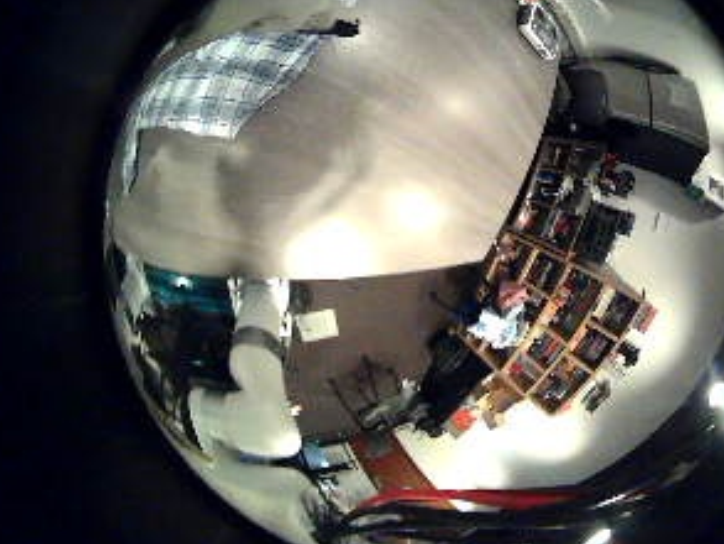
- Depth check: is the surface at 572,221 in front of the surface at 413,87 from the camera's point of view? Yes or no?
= no
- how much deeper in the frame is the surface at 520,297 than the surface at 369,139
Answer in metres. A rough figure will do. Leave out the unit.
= 0.80
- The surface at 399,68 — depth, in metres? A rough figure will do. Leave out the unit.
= 0.18
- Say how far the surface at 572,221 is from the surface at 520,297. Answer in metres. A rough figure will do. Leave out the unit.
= 1.07
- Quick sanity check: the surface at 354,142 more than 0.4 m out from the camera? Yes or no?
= no
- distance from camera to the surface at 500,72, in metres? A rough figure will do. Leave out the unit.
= 0.17
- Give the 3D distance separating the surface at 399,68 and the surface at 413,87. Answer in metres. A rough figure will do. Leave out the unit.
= 0.04
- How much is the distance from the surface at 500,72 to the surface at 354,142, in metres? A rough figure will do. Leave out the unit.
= 0.38
